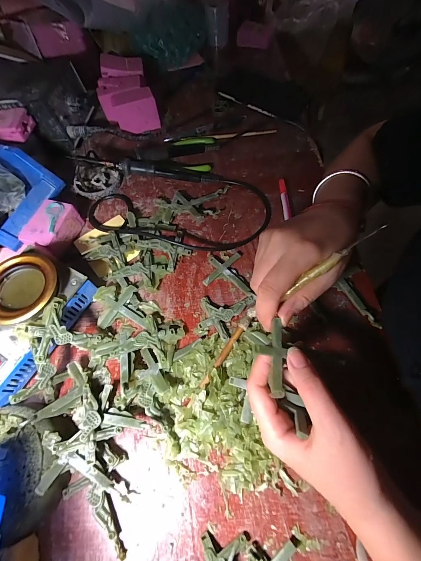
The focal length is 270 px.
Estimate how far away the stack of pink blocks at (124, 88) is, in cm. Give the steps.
Edge pixels: (111, 54), (138, 134)
True size ≈ 14.7 cm
Apparent size = √((138 - 111)² + (134 - 54)²) = 84 px
Depth = focal length × true size / apparent size = 270 × 14.7 / 84 = 47.2 cm
